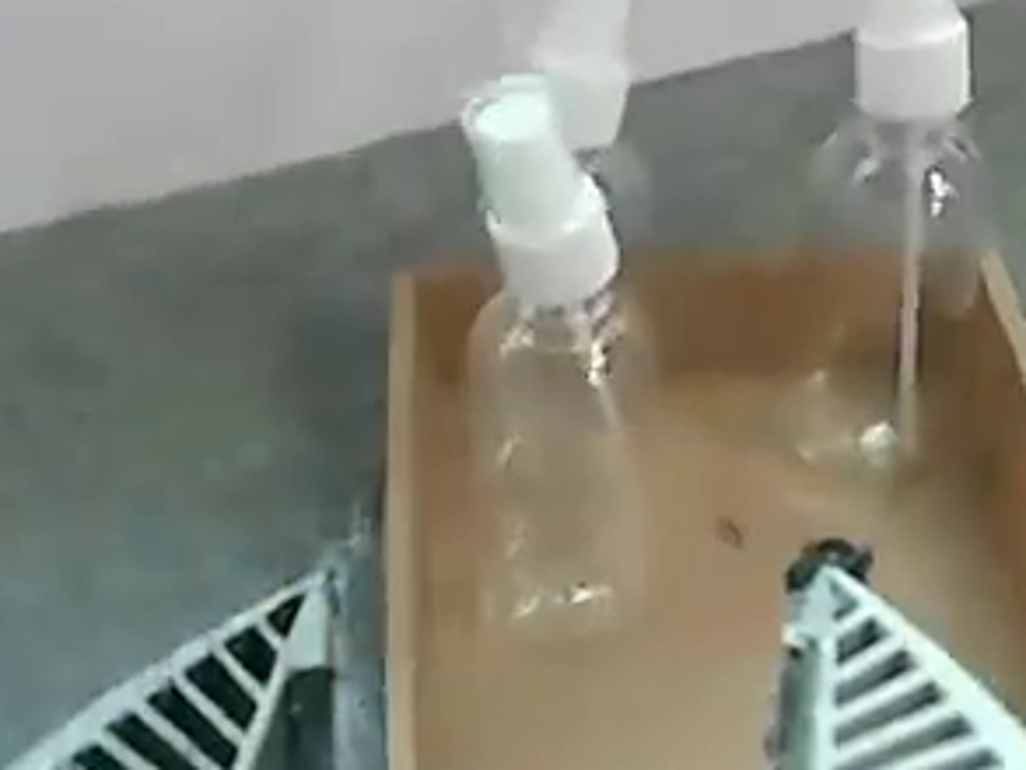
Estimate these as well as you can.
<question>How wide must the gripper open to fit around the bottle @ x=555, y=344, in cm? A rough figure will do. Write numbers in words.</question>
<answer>Four centimetres.</answer>
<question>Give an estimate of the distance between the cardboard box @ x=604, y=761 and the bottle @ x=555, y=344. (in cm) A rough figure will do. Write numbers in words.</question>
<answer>Ten centimetres.</answer>
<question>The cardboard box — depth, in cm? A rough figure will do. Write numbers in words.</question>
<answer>Thirty-five centimetres.</answer>
